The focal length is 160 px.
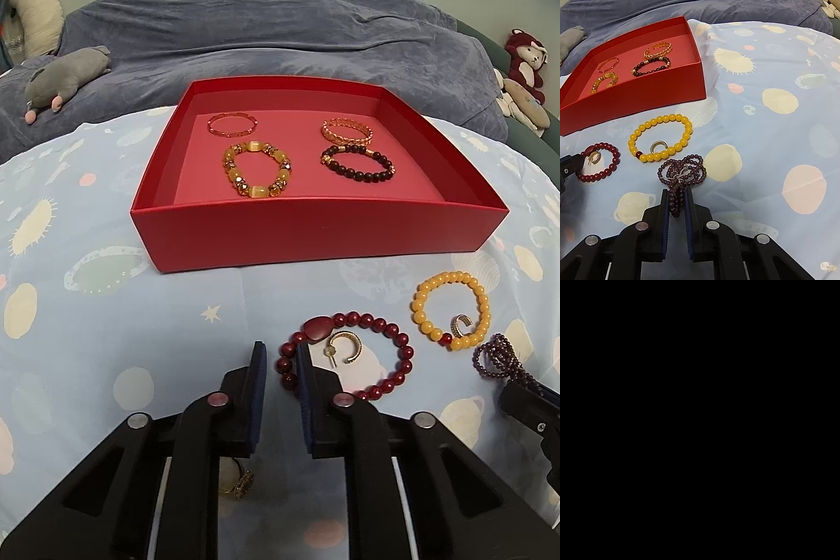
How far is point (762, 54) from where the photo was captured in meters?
0.237

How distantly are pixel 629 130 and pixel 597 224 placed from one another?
11.3cm

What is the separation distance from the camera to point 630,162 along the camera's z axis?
154mm

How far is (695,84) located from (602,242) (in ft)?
0.528

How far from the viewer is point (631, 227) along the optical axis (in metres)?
0.068

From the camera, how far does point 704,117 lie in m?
0.171

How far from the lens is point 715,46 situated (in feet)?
0.759

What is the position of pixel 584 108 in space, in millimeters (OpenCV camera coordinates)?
(-142, -43, 165)

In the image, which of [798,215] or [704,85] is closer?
[798,215]

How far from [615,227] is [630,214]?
2.1 cm

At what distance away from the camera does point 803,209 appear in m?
0.108

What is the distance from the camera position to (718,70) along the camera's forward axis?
19.9 cm

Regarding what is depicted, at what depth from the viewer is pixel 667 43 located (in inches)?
11.39

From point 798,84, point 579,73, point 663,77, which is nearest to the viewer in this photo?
point 663,77

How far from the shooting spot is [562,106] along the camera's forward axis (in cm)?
20.6

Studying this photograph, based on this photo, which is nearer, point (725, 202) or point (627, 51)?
point (725, 202)

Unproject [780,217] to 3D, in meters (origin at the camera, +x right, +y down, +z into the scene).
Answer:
(0.067, 0.059, 0.108)

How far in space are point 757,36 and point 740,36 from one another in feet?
0.128

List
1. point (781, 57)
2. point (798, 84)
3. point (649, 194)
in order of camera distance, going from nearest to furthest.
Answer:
point (649, 194), point (798, 84), point (781, 57)

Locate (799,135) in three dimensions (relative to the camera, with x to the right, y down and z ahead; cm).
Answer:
(10.2, -0.6, 14.6)

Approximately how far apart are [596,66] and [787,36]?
0.460 metres

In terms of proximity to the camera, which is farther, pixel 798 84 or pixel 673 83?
pixel 798 84

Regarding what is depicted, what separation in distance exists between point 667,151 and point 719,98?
8.4cm
